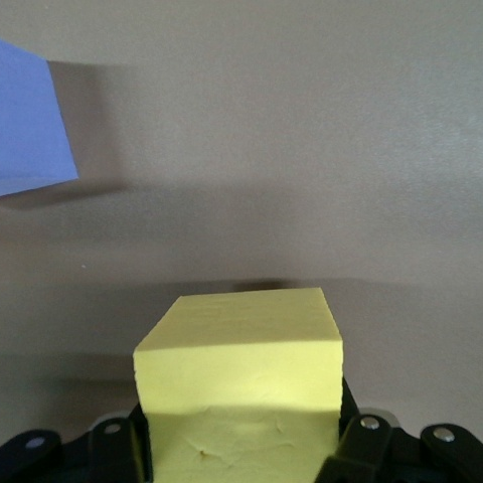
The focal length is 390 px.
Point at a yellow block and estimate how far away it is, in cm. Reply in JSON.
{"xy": [237, 369], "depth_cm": 11.5}
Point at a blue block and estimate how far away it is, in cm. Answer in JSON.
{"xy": [11, 148], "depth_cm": 15.5}
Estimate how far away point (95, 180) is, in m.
0.200
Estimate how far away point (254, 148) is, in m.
0.192
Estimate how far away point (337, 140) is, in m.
0.189
